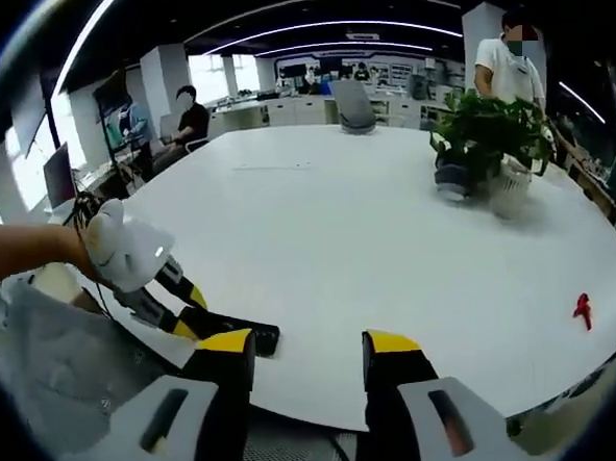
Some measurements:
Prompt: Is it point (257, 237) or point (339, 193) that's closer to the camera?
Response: point (257, 237)

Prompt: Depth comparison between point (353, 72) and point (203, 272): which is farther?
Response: point (353, 72)

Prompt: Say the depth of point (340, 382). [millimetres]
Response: about 197 mm

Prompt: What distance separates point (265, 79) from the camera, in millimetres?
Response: about 5142 mm

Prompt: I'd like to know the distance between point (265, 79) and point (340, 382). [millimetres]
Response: about 6799 mm

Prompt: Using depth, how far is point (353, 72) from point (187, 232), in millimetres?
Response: about 5483 mm

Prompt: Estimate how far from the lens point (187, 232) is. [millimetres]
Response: about 444 mm

